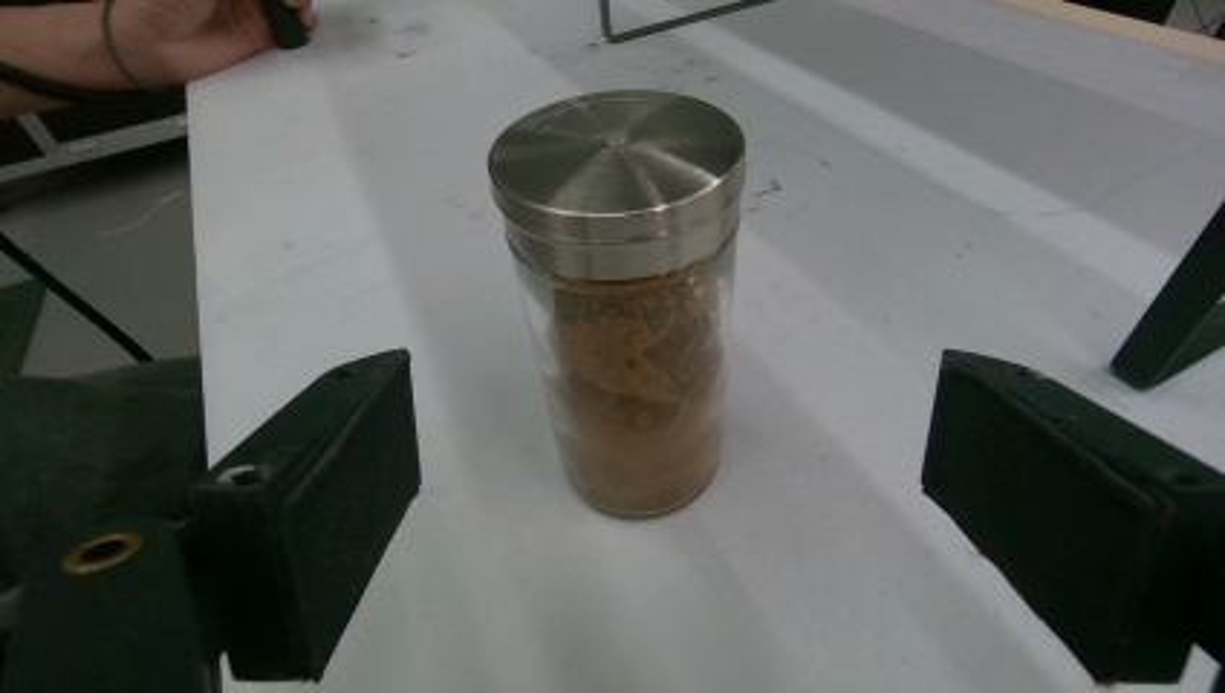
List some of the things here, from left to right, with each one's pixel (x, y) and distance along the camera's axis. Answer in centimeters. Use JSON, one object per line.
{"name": "black metal frame", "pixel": [134, 347], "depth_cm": 60.9}
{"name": "glass spice jar", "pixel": [619, 209], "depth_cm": 10.4}
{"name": "black metal frame", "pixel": [1185, 321], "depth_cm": 16.9}

